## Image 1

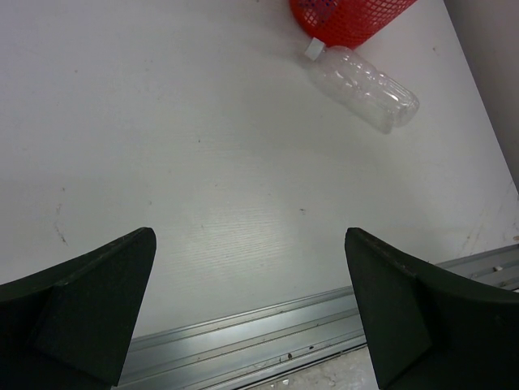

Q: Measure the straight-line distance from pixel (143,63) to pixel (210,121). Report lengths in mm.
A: 114
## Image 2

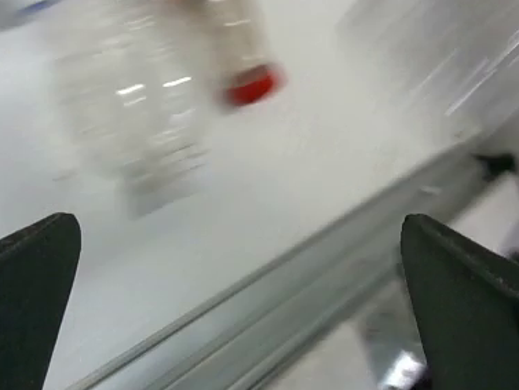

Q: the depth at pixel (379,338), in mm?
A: 488
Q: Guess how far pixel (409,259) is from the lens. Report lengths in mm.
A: 145
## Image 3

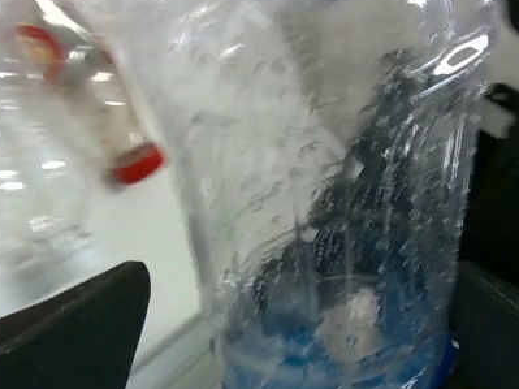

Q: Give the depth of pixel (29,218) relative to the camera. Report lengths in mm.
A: 354
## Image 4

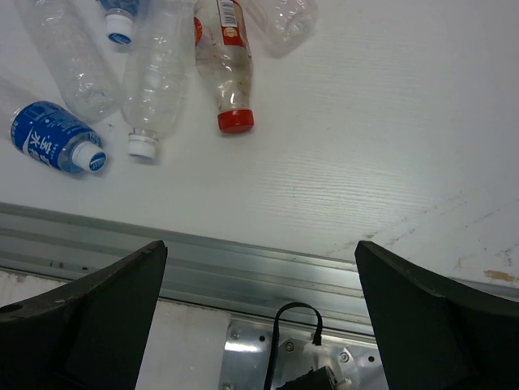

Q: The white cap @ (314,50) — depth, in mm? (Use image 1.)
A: 505
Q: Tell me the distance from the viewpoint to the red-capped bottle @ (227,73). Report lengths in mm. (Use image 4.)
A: 344
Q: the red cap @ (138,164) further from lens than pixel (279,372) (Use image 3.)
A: yes
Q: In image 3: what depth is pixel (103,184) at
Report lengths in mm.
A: 411
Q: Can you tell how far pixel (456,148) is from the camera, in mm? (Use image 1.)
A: 615
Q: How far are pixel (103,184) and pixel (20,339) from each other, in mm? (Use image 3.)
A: 329
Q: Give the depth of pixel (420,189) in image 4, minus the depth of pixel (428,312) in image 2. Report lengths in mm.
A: 223
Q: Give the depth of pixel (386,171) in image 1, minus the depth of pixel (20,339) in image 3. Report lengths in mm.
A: 435
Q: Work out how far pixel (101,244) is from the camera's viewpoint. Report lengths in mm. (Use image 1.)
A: 337
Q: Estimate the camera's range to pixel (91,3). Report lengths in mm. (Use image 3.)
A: 432
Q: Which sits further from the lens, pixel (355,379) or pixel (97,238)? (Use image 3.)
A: pixel (97,238)
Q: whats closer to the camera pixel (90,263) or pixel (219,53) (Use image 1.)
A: pixel (90,263)
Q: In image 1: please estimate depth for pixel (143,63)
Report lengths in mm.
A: 414
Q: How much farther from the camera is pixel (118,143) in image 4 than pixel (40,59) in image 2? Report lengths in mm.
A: 67
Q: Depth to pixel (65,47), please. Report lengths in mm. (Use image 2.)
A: 334
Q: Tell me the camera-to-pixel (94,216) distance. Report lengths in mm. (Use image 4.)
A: 386
